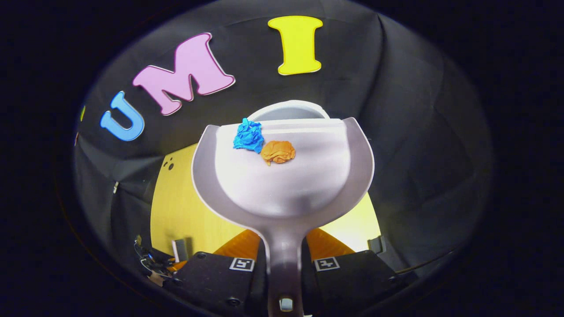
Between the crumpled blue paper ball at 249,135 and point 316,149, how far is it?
Approximately 88 millimeters.
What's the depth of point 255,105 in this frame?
Approximately 493 millimeters.
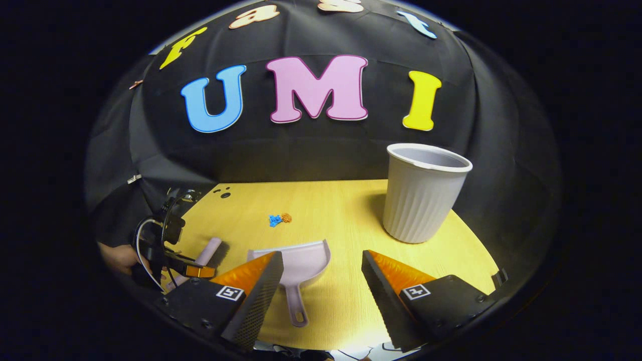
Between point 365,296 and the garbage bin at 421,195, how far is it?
Approximately 256 millimeters.
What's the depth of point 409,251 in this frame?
Approximately 331 millimeters.
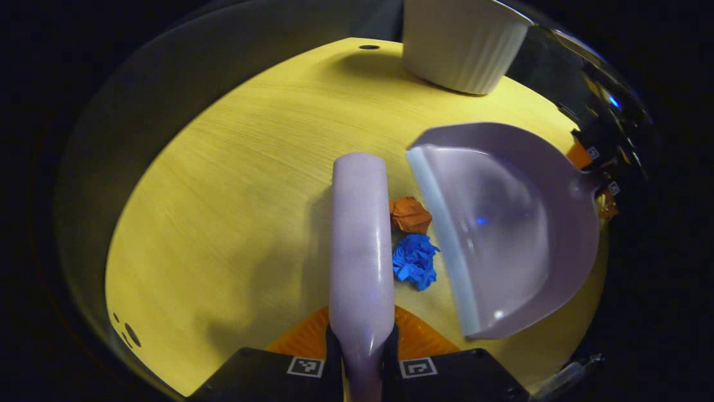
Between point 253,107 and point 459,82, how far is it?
Approximately 319 millimeters.
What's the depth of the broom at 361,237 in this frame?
Approximately 116 millimeters.
